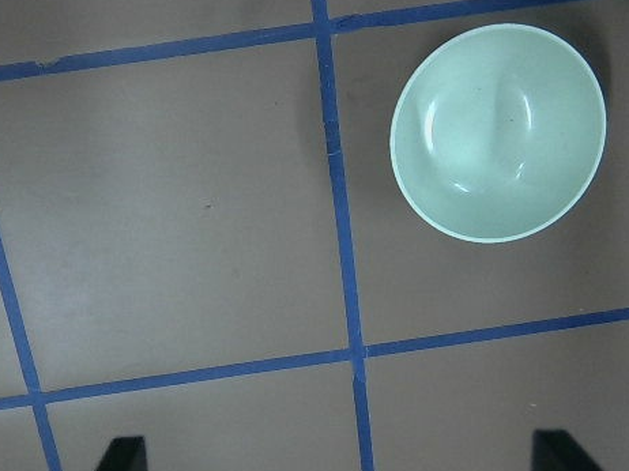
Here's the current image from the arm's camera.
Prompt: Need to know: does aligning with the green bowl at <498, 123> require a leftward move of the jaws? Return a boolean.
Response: False

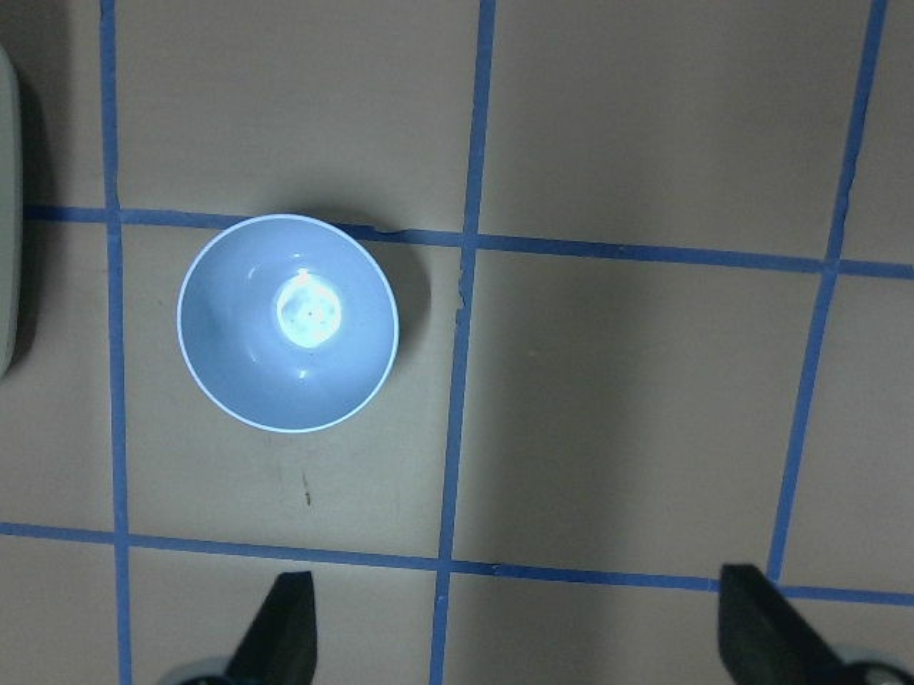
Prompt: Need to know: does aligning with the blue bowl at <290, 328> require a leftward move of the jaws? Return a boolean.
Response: True

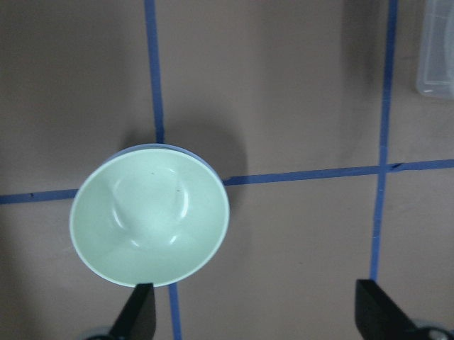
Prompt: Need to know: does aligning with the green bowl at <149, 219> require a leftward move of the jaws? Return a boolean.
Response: True

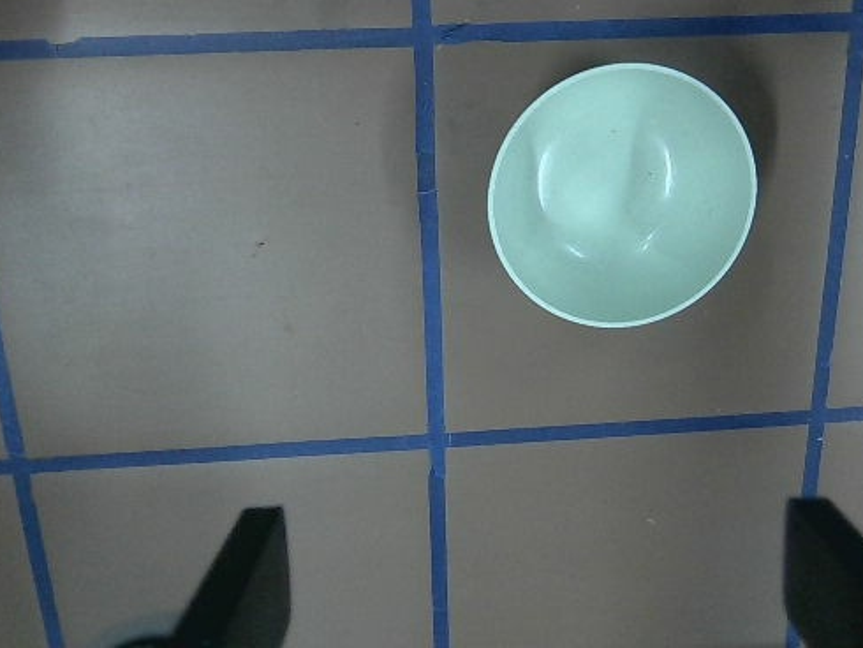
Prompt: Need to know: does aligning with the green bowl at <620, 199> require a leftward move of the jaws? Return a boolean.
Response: False

